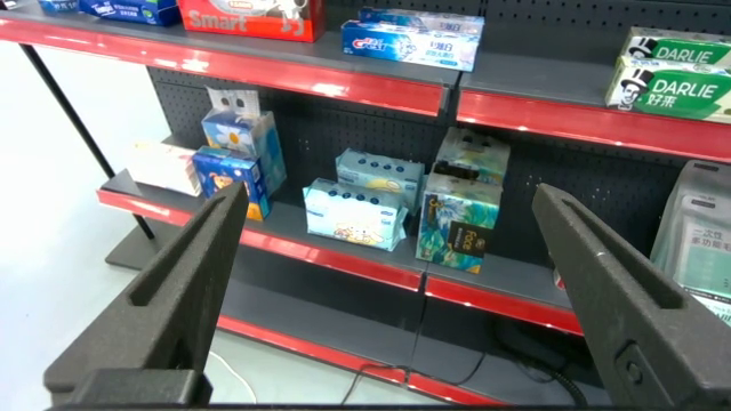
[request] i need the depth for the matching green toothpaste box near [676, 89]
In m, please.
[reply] It's 0.418 metres away.
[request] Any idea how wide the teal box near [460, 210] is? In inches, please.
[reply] Looks like 5.1 inches.
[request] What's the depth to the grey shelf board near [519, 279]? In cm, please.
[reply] Approximately 75.6 centimetres.
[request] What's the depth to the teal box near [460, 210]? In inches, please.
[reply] The camera is 26.2 inches from the teal box near [460, 210].
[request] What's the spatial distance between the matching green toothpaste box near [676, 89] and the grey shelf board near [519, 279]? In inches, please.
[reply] They're about 17.2 inches apart.
